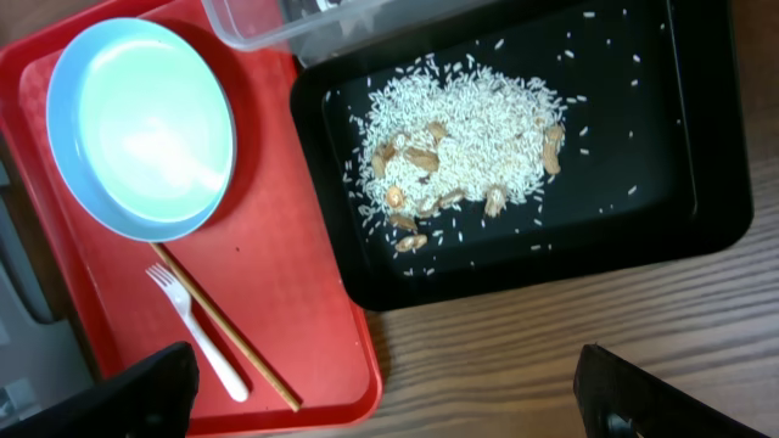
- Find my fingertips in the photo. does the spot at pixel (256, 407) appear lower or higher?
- In the photo, the spot at pixel (256, 407) appears lower than the fingertips.
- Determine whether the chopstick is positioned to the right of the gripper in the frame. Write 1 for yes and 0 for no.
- 0
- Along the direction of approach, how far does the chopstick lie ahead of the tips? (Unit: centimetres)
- Something like 24.0 cm.
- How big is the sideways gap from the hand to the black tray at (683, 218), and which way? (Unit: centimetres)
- It comes to 21.2 cm to the right.
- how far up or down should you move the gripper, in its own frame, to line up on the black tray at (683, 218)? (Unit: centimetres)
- Shift 4.5 cm down.
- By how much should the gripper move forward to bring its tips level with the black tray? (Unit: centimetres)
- About 18.4 cm, forward only.
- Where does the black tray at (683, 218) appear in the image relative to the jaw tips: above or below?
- In the image, the black tray at (683, 218) is above the jaw tips.
